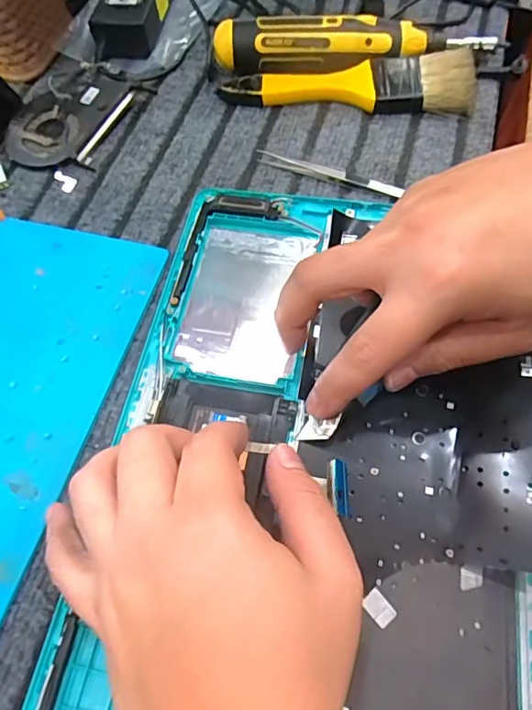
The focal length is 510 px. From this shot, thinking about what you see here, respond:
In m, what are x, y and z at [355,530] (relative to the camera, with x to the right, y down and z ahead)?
(0.044, 0.086, 0.251)

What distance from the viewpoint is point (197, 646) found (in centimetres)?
16.6

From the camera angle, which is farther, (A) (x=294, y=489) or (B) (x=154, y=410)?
(B) (x=154, y=410)

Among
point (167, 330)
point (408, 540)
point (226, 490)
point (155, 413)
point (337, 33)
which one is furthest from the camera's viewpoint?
point (337, 33)

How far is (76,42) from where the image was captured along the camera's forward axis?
44.6 cm

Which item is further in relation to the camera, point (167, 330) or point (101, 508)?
point (167, 330)

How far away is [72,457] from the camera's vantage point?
27.8 centimetres

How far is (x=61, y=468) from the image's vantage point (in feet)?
0.901

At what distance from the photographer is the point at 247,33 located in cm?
39.2

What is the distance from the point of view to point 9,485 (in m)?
0.272

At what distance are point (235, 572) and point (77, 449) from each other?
0.142 m

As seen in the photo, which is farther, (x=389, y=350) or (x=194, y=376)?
(x=194, y=376)

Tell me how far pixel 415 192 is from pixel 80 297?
0.682 feet

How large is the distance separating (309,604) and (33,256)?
0.280 meters

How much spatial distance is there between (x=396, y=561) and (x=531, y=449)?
0.291ft

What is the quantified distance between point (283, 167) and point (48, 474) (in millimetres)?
255

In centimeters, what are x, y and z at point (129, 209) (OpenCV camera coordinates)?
(-9.6, -10.2, 36.1)

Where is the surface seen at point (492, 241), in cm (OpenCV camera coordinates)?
(9.1, -4.5, 20.6)

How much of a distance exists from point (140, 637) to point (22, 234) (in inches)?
10.92

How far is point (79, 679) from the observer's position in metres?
0.228

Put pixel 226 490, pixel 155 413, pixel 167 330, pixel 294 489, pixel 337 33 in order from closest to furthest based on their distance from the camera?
pixel 226 490 → pixel 294 489 → pixel 155 413 → pixel 167 330 → pixel 337 33

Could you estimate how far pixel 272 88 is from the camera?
0.395 meters

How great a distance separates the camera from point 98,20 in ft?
1.369
